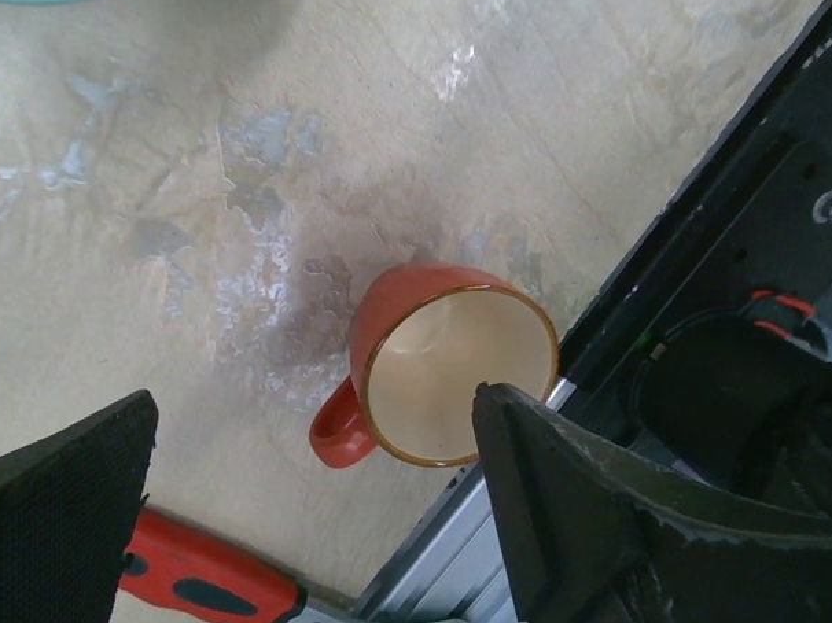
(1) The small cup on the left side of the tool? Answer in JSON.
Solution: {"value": false}
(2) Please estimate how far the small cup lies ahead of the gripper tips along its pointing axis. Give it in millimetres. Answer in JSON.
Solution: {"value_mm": 66}
